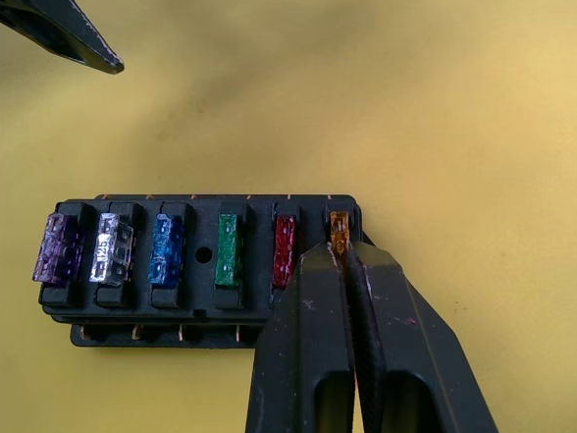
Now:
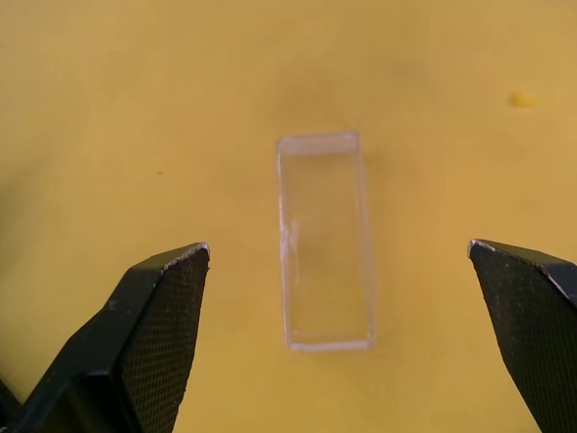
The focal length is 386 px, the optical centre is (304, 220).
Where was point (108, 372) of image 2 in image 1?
on the gripper
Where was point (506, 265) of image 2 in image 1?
on the gripper
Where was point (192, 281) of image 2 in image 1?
on the gripper
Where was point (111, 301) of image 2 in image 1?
on the gripper
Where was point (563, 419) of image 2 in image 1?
on the gripper
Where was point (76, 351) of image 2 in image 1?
on the gripper
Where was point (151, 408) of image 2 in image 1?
on the gripper
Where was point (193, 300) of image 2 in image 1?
on the gripper
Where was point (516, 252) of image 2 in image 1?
on the gripper
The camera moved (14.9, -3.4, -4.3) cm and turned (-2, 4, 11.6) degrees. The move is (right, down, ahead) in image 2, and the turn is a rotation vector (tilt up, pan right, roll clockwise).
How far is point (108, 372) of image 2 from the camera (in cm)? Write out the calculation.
Same point in image 1: it moves with the camera, so can't triangulate
Estimated depth ≈ 5.5 cm
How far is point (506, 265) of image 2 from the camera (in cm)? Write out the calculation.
Same point in image 1: it moves with the camera, so can't triangulate
Estimated depth ≈ 8.4 cm
